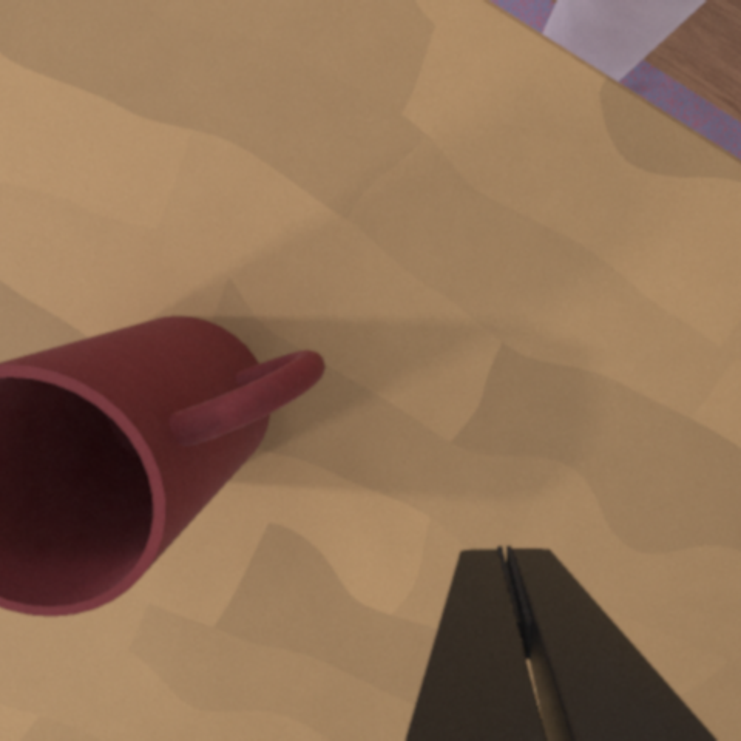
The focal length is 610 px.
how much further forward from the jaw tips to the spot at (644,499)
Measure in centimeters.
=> Approx. 11.9 cm.
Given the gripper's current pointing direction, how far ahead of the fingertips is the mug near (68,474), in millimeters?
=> Approx. 89 mm.
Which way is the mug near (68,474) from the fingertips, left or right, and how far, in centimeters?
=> 14.1 cm left.
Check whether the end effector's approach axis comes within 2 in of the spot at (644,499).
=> No.
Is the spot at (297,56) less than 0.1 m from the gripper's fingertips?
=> No.
